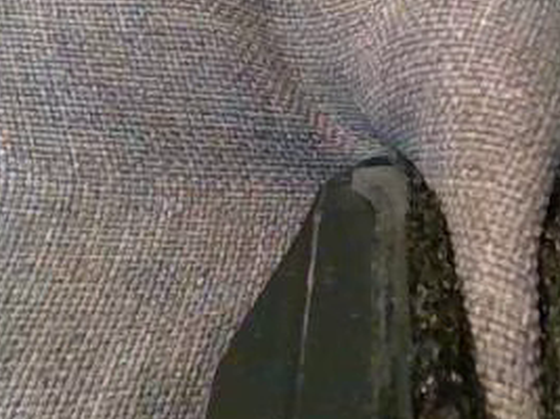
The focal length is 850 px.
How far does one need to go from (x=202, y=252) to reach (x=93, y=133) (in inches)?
0.74

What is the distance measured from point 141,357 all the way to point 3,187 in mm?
25

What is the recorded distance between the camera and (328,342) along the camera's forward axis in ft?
0.22

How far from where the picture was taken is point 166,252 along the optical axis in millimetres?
99

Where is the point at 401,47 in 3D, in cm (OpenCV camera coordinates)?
(1.3, -1.8, 9.0)

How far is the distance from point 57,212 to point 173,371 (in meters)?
0.02

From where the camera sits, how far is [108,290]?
0.10 metres

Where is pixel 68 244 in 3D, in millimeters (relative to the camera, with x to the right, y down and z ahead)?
(-23, 3, 97)

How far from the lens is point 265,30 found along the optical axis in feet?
0.35

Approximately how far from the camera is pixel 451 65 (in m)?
0.08

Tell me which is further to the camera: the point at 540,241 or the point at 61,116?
the point at 61,116

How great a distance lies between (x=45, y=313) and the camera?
0.09m

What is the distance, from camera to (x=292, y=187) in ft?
0.34

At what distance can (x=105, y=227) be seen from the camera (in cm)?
9.9

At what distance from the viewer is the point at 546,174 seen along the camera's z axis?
75 mm

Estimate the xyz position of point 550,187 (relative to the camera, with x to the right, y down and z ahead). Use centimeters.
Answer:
(2.4, -0.2, 7.6)

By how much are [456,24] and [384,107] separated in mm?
13

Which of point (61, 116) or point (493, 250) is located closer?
point (493, 250)
